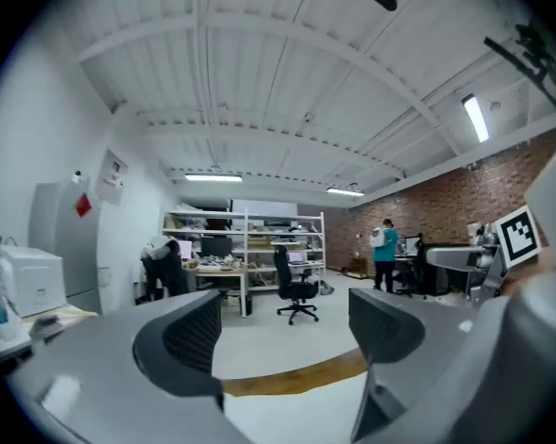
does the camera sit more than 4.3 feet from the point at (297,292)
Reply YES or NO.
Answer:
YES.
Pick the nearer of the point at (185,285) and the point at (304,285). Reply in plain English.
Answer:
The point at (185,285) is nearer.
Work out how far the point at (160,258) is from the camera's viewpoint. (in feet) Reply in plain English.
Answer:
The point at (160,258) sits about 3.4 feet away.
